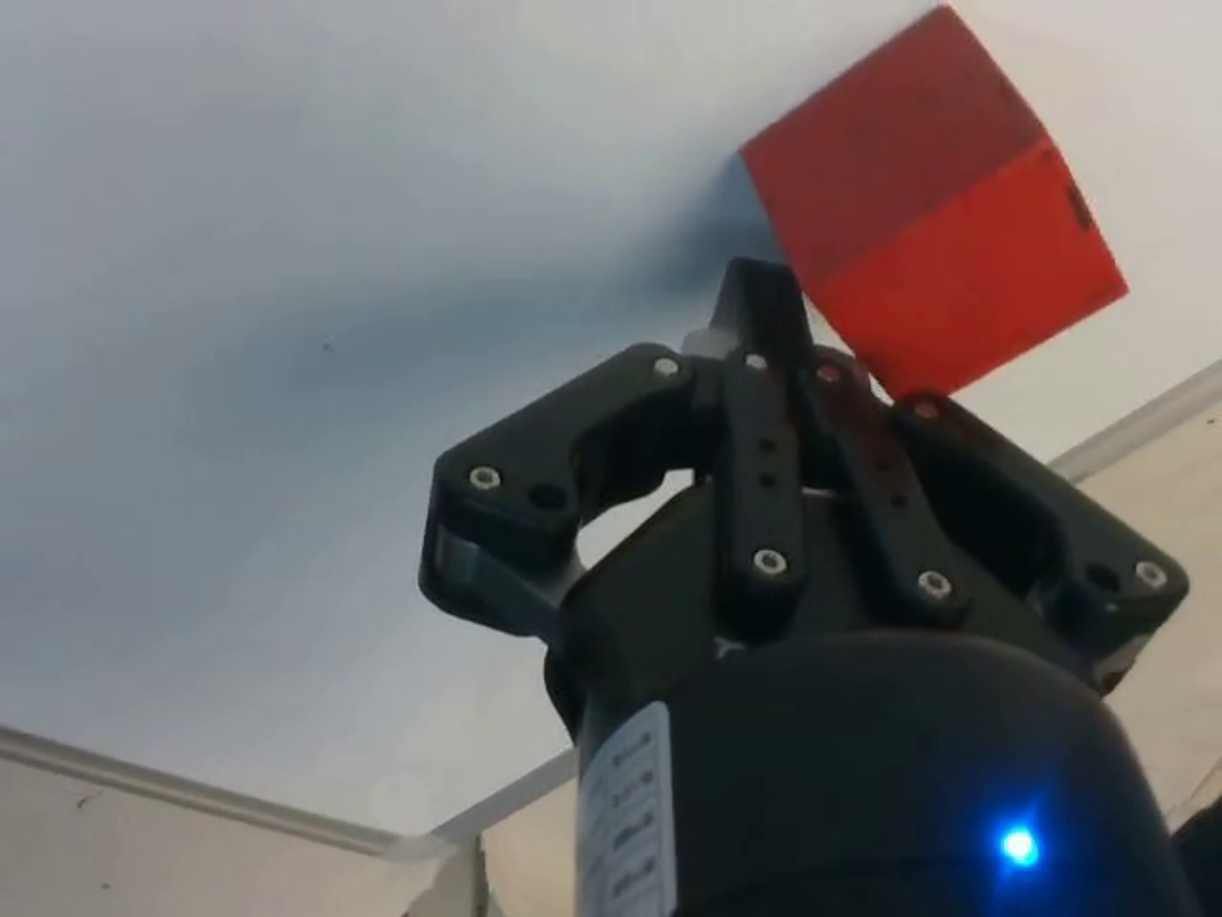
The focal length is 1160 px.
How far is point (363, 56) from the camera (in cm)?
21.9
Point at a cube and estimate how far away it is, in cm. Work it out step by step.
Position in the image: (927, 203)
Edges: (810, 298), (1050, 138)
Span in pixels = √((1050 − 810)² + (298 − 138)²) = 288 px
True span ≈ 5.1 cm
Distance from the camera = focal length × true span / span in pixels = 1160 × 5.1 / 288 = 20.5 cm
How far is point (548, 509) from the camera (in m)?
0.157
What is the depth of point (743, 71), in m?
0.235
